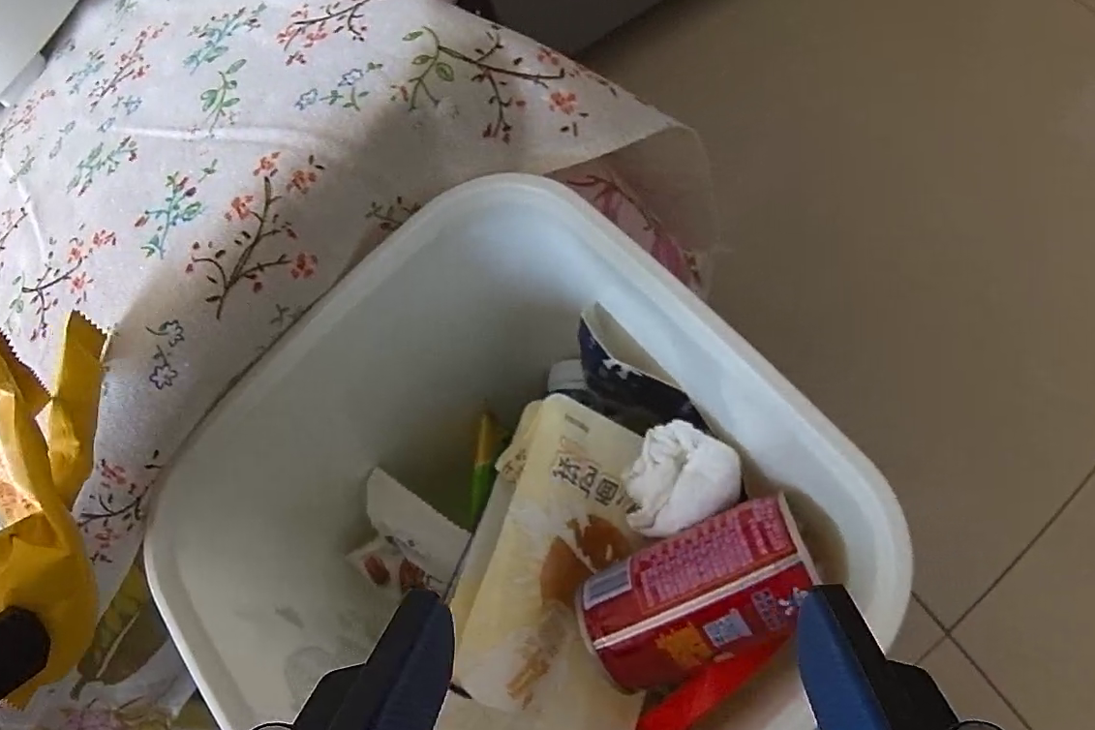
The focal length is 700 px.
### Which has the lower depth value, the white bin at pixel (457, 319) or the red can at pixel (714, 591)?
the red can

### How wide is the red can at pixel (714, 591) where the fingers would close on it?
4.9 cm

### How far does the camera sit from the floral cloth at pixel (247, 101)?
22.4 cm

